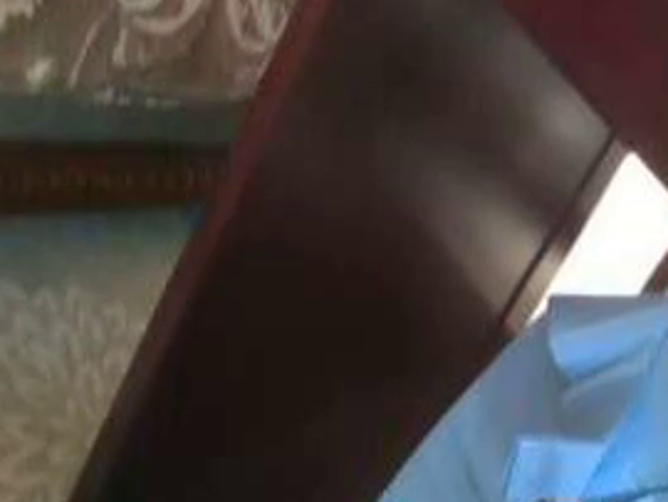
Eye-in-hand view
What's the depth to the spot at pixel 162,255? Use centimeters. 138.4cm
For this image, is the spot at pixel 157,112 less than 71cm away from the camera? no
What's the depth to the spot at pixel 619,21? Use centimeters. 56.5cm
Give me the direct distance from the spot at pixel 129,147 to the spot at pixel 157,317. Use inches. 19.3in
